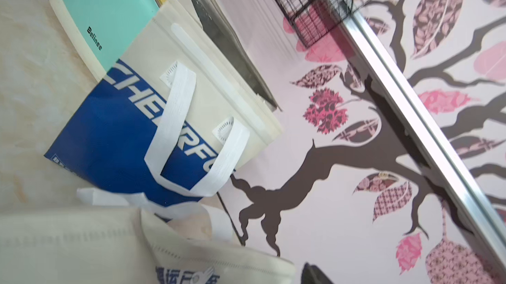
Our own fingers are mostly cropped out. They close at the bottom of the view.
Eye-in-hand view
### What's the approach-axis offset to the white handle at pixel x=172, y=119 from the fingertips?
It's 172 millimetres.

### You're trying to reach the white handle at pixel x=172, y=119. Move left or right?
Left for the white handle at pixel x=172, y=119.

